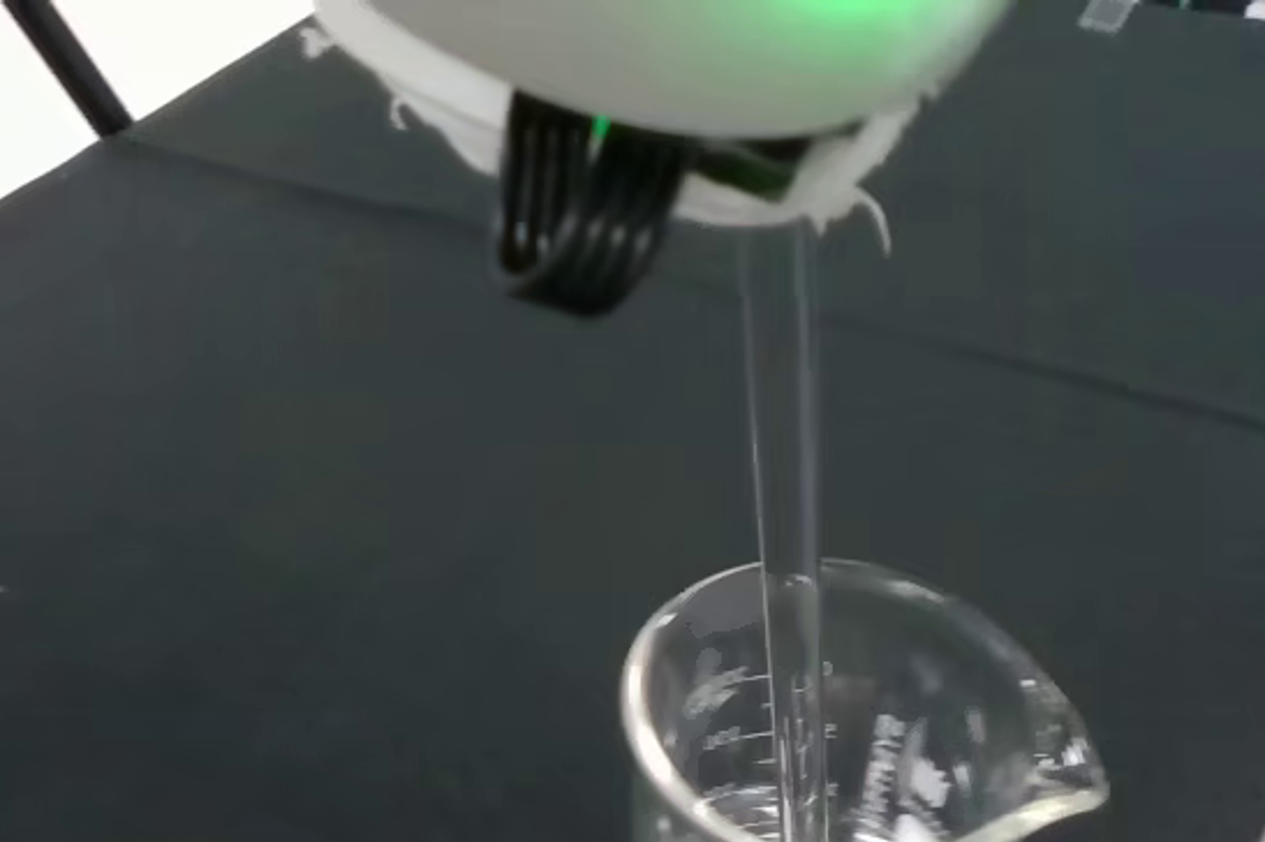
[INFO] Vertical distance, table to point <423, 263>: 0.0 centimetres
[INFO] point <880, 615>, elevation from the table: 8.8 centimetres
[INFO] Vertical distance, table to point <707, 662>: 8.0 centimetres
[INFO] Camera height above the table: 26.5 centimetres
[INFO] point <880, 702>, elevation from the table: 6.8 centimetres
